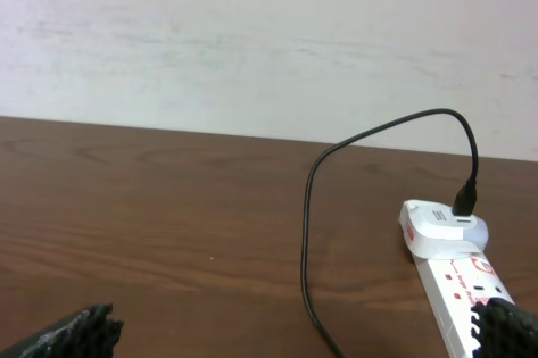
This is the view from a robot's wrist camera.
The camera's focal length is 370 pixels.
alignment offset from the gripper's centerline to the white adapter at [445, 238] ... Right: 14cm; down: 9cm.
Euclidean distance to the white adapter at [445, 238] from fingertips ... 27cm.
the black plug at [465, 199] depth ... 34cm.
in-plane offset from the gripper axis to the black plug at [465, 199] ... Right: 16cm; down: 7cm.
